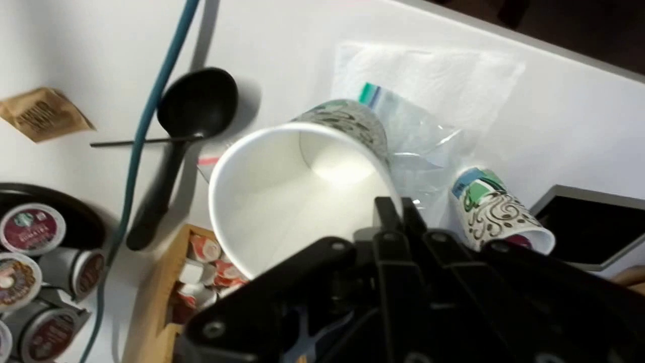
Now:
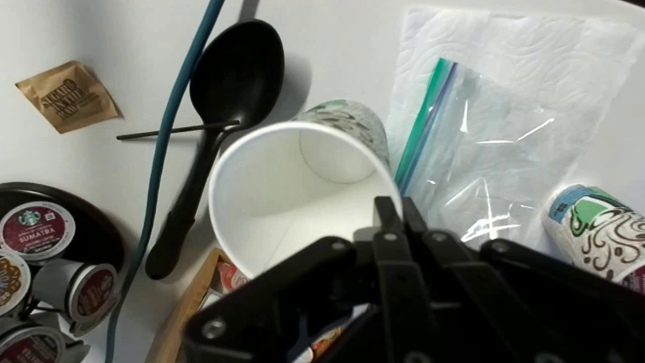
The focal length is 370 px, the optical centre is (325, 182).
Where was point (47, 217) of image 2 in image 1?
[39, 217]
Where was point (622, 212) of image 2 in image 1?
[498, 195]
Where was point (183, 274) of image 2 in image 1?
[159, 244]
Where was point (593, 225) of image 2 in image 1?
[478, 204]
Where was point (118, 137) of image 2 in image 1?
[91, 144]
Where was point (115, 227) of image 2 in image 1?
[96, 214]
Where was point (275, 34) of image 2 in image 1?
[227, 75]
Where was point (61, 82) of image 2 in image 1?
[34, 104]
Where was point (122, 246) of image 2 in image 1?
[103, 227]
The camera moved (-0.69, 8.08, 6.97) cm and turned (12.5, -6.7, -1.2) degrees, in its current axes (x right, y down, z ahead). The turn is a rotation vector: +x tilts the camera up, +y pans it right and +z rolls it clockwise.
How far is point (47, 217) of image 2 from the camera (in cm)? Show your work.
Same point in image 1: (39, 217)
Lens distortion: small
With the camera's turn undone = (39, 217) rotated by (-12.5, 6.7, 1.2) degrees = (91, 290)
Disparity in y = 290 - 217 = 73 px
Pixels from centre = 290 - 182 = 108 px
Depth = (focal length × move down - pixels from centre × move ahead) / disparity = (370 × 8.08 - 108 × 6.97) / 73 = (2989.6 - 752.76) / 73 = 2236.84 / 73 = 30.6 cm
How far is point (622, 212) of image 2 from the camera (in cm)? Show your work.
Same point in image 1: (498, 195)
Lens distortion: small
With the camera's turn undone = (498, 195) rotated by (-12.5, 6.7, 1.2) degrees = (560, 286)
Disparity in y = 286 - 212 = 74 px
Pixels from centre = 286 - 182 = 104 px
Depth = (focal length × move down - pixels from centre × move ahead) / disparity = (370 × 8.08 - 104 × 6.97) / 74 = (2989.6 - 724.88) / 74 = 2264.72 / 74 = 30.6 cm
